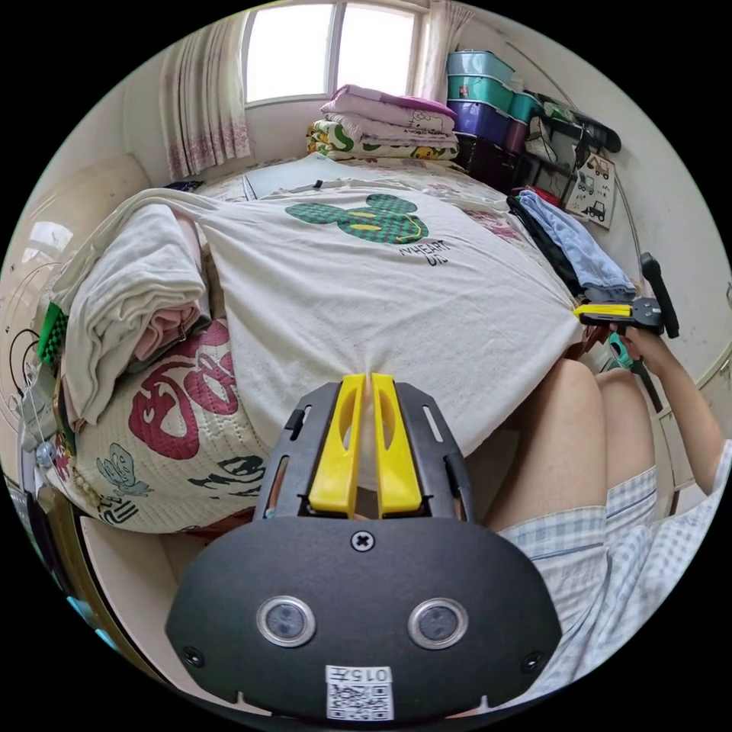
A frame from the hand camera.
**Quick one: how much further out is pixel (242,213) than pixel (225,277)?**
2.3 inches

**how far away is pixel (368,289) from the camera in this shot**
11.1 inches

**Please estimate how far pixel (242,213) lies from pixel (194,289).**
9.8 inches

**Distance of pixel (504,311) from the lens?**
11.5 inches

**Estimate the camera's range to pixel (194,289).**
7.6 inches

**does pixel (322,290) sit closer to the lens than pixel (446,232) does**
yes

